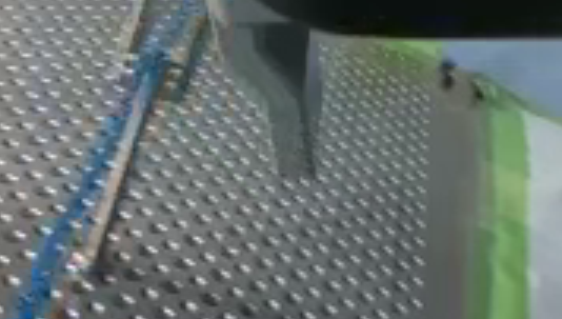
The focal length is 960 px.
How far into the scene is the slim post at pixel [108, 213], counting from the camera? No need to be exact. The slim post at pixel [108, 213] sits about 47 cm away.
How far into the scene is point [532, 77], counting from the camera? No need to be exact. Point [532, 77] sits about 99 cm away.
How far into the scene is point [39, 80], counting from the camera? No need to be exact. Point [39, 80] sits about 61 cm away.
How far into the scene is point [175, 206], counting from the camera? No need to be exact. Point [175, 206] sits about 55 cm away.
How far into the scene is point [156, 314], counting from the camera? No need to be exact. Point [156, 314] sits about 48 cm away.
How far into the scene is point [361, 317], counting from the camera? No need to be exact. Point [361, 317] sits about 52 cm away.
